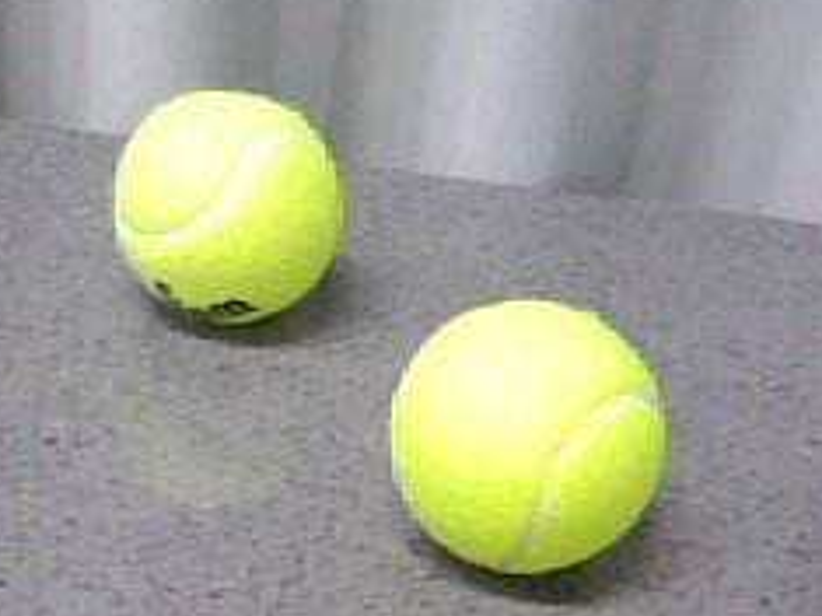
The ball located at [526, 407] is approximately 6.4 centimeters in width.
The ball located at [526, 407] appears at a camera distance of 39.2 centimeters.
